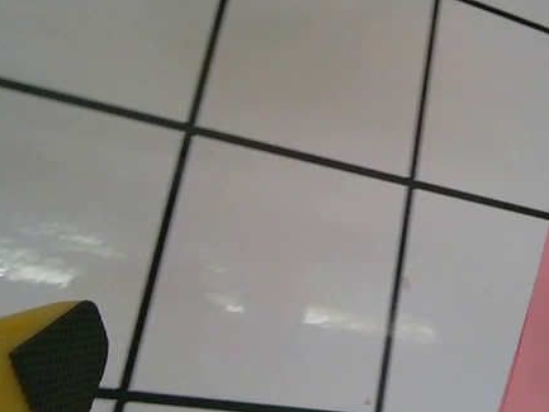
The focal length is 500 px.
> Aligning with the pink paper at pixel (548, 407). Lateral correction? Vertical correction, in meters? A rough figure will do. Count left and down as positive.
(-0.10, 0.14)
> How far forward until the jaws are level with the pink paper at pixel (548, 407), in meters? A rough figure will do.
0.08
